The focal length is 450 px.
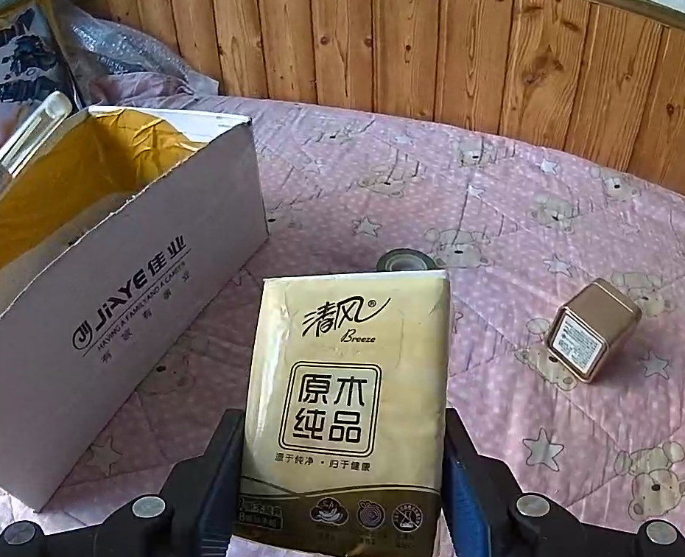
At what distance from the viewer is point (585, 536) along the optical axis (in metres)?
0.06

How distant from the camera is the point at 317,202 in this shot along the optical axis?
0.45 metres

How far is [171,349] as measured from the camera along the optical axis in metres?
0.32

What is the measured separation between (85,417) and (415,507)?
0.799ft

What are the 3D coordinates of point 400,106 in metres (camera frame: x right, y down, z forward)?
(0.081, -0.241, 0.600)

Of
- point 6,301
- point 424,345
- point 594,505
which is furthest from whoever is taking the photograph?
point 6,301

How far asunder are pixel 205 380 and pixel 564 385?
251mm

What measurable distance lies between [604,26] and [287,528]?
564mm

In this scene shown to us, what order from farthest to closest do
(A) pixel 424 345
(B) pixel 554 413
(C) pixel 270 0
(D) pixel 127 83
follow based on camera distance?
(D) pixel 127 83 → (C) pixel 270 0 → (B) pixel 554 413 → (A) pixel 424 345

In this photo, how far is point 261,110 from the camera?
0.64m

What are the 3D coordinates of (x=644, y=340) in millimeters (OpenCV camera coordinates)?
(245, 47, 306)

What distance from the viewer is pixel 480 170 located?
0.49m

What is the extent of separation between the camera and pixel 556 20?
0.43m

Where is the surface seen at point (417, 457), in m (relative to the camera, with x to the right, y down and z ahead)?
(0.017, 0.039, 0.093)

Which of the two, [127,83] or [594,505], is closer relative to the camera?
[594,505]

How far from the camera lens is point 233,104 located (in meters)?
0.66

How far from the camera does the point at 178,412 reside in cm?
27.9

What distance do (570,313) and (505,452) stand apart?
0.336ft

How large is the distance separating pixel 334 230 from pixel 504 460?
25.2 cm

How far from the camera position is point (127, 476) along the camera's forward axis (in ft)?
0.80

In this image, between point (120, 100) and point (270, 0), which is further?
point (120, 100)

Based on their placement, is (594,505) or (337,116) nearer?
(594,505)

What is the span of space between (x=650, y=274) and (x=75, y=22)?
96.3 cm
